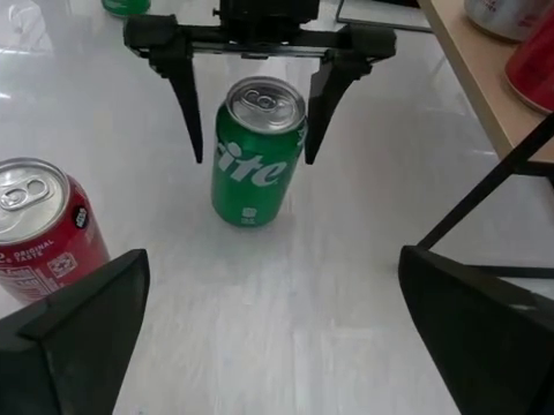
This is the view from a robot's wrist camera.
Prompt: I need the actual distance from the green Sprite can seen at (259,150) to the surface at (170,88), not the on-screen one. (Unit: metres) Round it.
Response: ~0.23 m

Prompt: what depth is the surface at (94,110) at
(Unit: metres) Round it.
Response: 0.39 m, roughly.

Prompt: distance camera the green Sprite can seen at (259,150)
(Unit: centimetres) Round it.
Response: Its depth is about 26 cm.

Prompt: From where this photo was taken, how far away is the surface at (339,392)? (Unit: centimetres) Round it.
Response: It's 28 cm away.

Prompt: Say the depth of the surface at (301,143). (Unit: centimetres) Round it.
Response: 27 cm, roughly.

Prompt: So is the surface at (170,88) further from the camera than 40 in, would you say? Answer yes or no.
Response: No.

